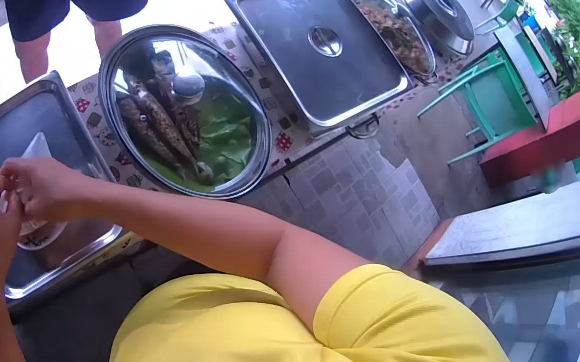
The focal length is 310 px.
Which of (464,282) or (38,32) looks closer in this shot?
(38,32)

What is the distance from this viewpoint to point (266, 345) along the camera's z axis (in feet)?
0.604

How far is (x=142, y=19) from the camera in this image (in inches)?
58.50

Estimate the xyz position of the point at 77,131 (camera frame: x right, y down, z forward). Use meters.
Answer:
(-0.318, -0.078, 0.380)

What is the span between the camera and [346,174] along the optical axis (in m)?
1.682

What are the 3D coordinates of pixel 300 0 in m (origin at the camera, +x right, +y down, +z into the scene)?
(0.043, -0.400, 0.602)

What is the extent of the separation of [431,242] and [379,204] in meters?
0.449

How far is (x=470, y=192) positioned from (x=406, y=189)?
96.7 cm

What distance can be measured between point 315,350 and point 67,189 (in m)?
0.256

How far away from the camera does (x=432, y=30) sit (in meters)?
0.845

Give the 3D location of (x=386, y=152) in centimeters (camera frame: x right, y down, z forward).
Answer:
(60.9, -17.3, 185.9)

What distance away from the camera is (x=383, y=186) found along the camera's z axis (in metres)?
1.776

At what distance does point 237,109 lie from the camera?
1.780 ft

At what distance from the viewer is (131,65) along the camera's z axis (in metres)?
0.468

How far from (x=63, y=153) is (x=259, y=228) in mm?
326

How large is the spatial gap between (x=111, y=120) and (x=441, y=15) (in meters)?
0.992

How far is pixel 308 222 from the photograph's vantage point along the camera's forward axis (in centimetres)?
151.7

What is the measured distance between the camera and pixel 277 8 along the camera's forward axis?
57.4 centimetres

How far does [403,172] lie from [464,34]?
1115 millimetres
